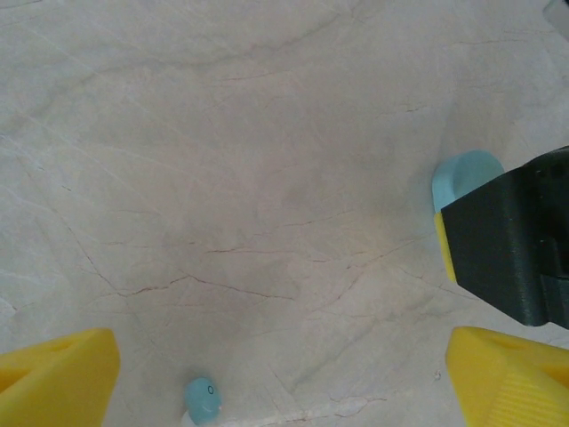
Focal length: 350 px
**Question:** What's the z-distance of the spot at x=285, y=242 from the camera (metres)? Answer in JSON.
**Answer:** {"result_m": 0.200}

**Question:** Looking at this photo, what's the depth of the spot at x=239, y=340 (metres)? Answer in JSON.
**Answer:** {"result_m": 0.190}

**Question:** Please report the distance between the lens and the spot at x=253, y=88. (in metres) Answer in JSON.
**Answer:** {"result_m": 0.203}

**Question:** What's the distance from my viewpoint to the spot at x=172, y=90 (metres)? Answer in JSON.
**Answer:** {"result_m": 0.192}

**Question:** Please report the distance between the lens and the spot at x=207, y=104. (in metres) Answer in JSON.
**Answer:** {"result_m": 0.196}

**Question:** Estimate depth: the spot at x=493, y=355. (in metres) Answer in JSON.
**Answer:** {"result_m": 0.070}

